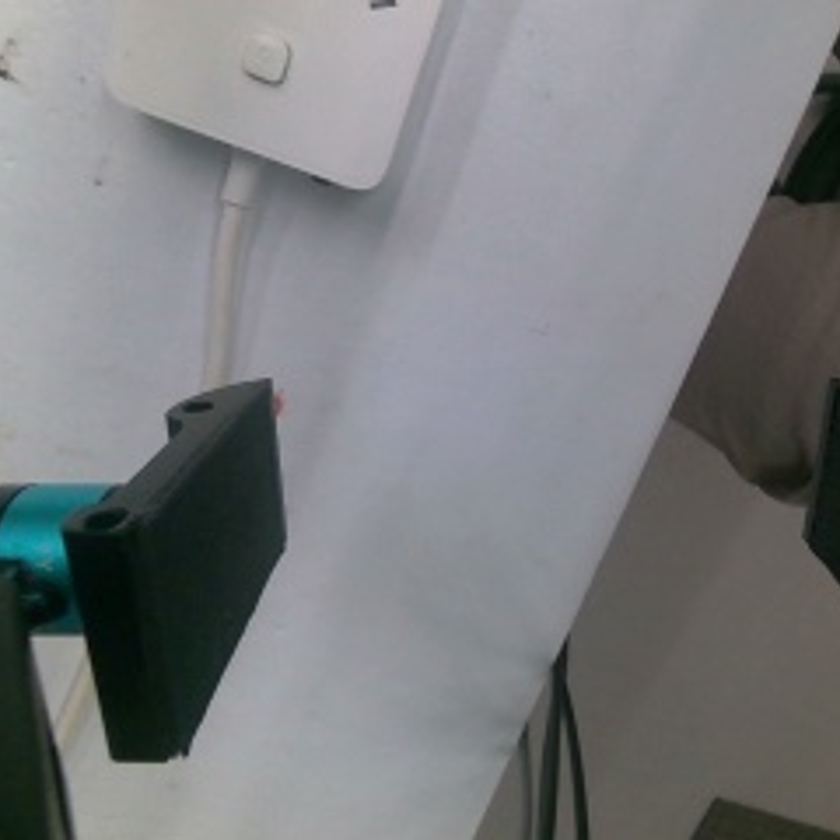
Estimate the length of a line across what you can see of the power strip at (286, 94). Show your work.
True span: about 8.6 cm
Opposite edges: (113, 94), (411, 94)
Apparent span = 411 - 113 = 298 px
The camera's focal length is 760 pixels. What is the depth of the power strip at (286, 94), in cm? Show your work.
Distance = focal length * true span / apparent span = 760 * 8.6 / 298 = 21.9 cm
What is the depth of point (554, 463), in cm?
29.7
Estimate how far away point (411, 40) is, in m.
0.223
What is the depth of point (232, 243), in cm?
24.8
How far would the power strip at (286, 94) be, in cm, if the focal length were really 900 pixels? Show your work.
Distance = focal length * true span / apparent span = 900 * 8.6 / 298 = 26.0 cm
